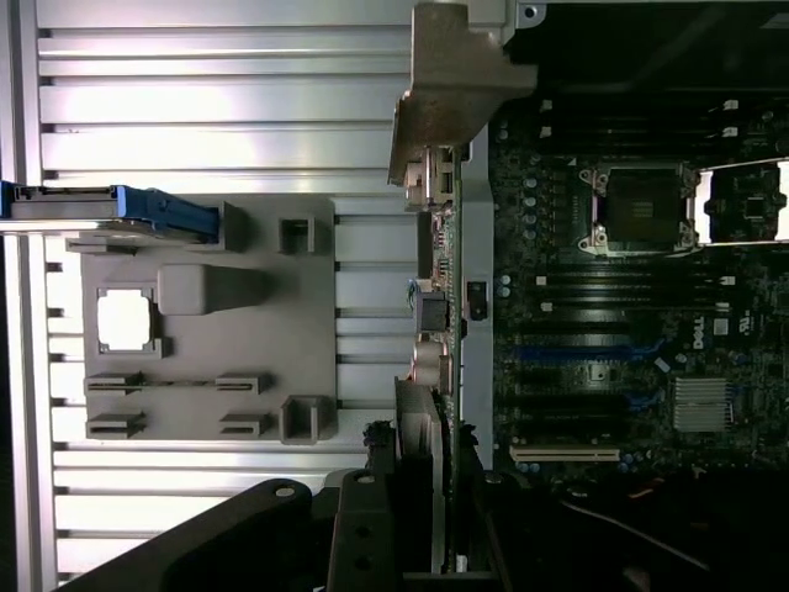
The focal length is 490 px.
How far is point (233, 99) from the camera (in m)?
0.41
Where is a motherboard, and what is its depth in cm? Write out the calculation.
Position in the image: (642, 307)
Edges: (638, 97), (643, 474)
Apparent size = sqrt((643 - 638)^2 + (474 - 97)^2) = 377 px
Actual size ≈ 30.5 cm
Depth = focal length * actual size / apparent size = 490 * 30.5 / 377 = 39.6 cm
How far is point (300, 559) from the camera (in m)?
0.10
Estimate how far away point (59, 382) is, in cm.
42.5
